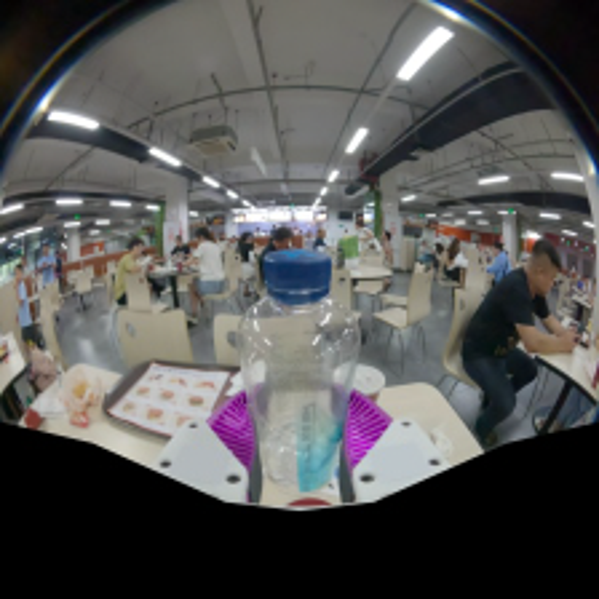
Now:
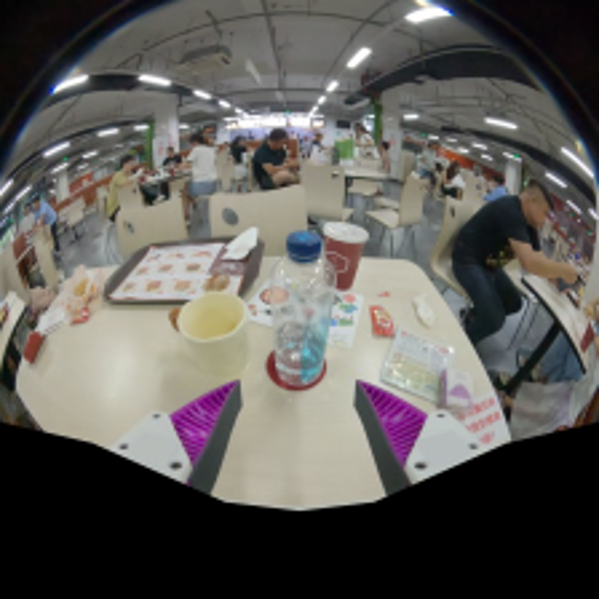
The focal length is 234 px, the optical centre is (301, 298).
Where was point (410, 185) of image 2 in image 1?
[416, 281]
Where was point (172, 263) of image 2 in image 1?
[174, 390]
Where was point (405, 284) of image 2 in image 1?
[421, 414]
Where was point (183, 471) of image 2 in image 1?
on the gripper
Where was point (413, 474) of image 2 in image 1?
on the gripper
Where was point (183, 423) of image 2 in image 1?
on the gripper
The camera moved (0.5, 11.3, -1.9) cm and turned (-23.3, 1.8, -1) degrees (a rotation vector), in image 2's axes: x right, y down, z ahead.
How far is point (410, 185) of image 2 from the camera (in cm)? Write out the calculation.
Match in image 1: (416, 281)
Lens distortion: too large to triangulate
Depth ≈ 159.1 cm
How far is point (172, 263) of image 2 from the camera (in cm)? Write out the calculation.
Match in image 1: (174, 390)
Lens distortion: too large to triangulate
Depth ≈ 57.9 cm
